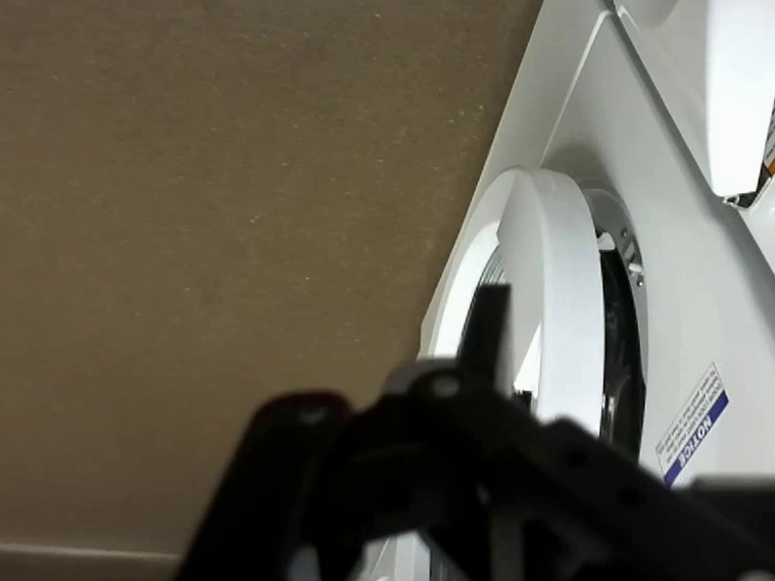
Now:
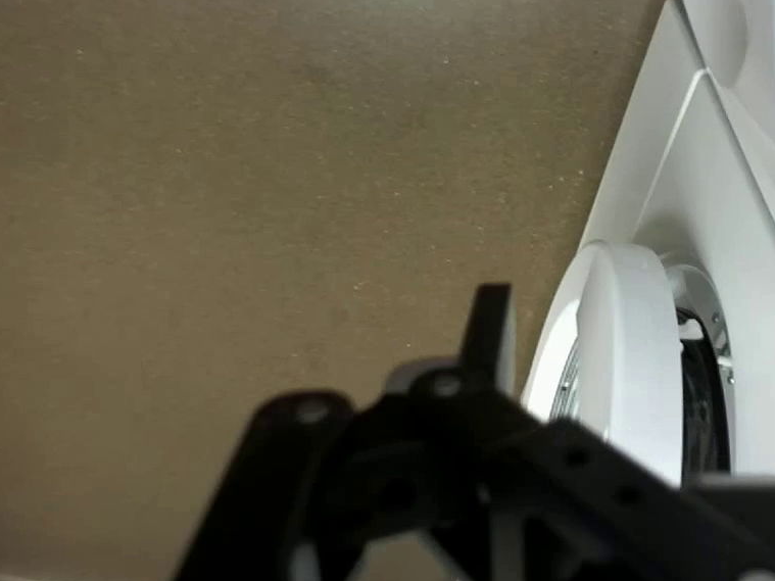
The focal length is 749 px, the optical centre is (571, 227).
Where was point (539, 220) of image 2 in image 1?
[440, 153]
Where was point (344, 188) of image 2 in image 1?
[240, 119]
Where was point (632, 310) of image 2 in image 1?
[555, 226]
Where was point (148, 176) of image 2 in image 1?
[20, 104]
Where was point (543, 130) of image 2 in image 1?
[445, 65]
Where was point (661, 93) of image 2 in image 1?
[564, 32]
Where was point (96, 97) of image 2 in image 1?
out of view
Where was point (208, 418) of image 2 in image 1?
[93, 357]
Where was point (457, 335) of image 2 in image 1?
[358, 267]
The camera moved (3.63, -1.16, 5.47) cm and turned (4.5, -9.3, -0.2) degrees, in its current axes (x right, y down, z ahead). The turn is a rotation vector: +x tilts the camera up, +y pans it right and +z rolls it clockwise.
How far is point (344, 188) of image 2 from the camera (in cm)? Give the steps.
In image 1: (240, 119)
Lens distortion: small
Without the rotation = (240, 119) rotated by (-4.5, 9.3, 0.2) degrees = (379, 182)
Disparity in x = 379 − 344 = 35 px
Pixels from centre = 379 − 571 = -192 px
Depth = (focal length × move right − pixels from centre × move ahead) / disparity = (749 × 3.63 − (-192) × 5.47) / 35 = (2718.87 − (-1050.24)) / 35 = 3769.11 / 35 = 107.7 cm
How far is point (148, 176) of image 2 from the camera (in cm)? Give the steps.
In image 1: (20, 104)
Lens distortion: small
Without the rotation = (20, 104) rotated by (-4.5, 9.3, 0.2) degrees = (193, 171)
Disparity in x = 193 − 148 = 45 px
Pixels from centre = 193 − 571 = -378 px
Depth = (focal length × move right − pixels from centre × move ahead) / disparity = (749 × 3.63 − (-378) × 5.47) / 45 = (2718.87 − (-2067.66)) / 45 = 4786.53 / 45 = 106.4 cm
